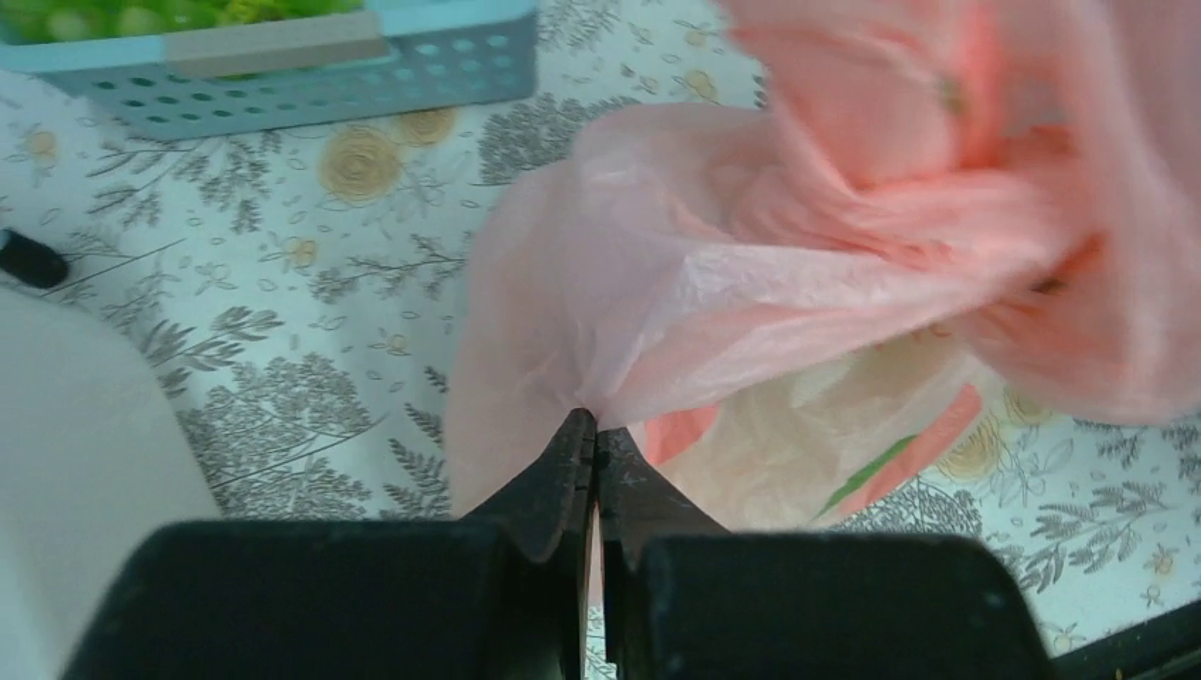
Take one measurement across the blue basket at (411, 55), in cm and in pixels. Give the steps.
Physical size ≈ 18.9 cm
Opposite edges: (56, 85), (534, 50)
Size in pixels = √((534 − 56)² + (85 − 50)²) = 479 px
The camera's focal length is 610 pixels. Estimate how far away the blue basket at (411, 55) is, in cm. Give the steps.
Distance = focal length × physical size / size in pixels = 610 × 18.9 / 479 = 24.1 cm
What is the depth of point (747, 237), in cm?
12.1
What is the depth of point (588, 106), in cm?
31.2
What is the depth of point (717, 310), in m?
0.118
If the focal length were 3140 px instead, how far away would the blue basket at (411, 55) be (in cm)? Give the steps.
Distance = focal length × physical size / size in pixels = 3140 × 18.9 / 479 = 123.9 cm
